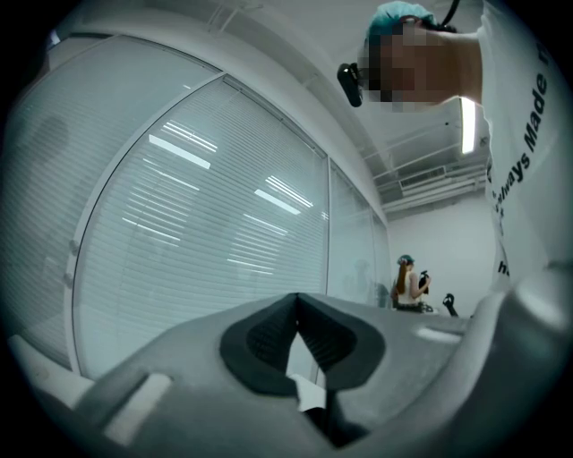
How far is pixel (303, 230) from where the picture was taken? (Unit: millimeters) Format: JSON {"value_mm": 917}
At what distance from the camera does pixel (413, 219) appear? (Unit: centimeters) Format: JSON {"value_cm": 254.0}
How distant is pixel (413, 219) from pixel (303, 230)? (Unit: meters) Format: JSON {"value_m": 3.320}
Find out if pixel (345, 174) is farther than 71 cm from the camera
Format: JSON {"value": true}
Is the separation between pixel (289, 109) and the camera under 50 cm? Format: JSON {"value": false}
